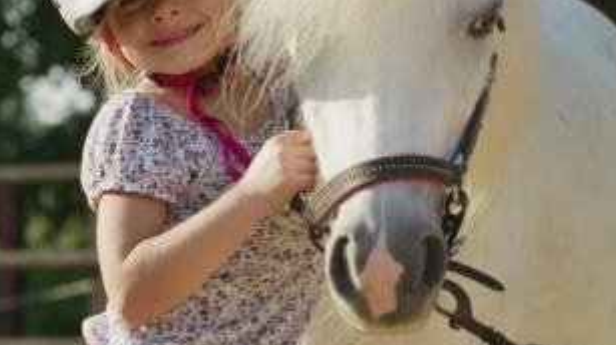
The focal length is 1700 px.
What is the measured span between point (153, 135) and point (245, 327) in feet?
1.02

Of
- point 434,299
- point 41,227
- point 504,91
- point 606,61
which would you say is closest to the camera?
point 434,299

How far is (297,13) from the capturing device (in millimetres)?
2192

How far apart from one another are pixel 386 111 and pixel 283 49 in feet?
0.64

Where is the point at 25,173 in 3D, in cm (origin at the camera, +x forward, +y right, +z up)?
(1018, -170, -1)

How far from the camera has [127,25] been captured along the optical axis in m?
2.35

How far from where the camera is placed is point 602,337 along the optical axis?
360 centimetres

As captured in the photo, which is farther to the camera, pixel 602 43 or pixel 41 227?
pixel 41 227

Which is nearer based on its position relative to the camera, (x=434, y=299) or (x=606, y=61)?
(x=434, y=299)

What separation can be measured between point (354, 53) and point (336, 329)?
0.87 metres

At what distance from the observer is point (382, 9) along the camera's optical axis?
2177 millimetres

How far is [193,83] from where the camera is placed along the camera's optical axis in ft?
7.83

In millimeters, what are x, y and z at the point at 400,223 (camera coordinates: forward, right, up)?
(2029, 110, -61)

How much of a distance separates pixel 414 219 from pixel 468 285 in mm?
939

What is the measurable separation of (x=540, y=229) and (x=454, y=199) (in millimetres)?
1019

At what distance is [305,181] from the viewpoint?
7.11ft

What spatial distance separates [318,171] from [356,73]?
0.45ft

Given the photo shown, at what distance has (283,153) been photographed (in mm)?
2171

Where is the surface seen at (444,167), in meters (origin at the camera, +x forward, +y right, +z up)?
(2.11, 0.17, 0.01)

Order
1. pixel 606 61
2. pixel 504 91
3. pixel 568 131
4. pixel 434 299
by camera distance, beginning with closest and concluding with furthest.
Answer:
pixel 434 299
pixel 504 91
pixel 568 131
pixel 606 61

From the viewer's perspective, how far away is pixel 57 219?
600 inches

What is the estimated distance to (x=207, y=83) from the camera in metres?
2.40

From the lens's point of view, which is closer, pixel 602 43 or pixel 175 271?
pixel 175 271
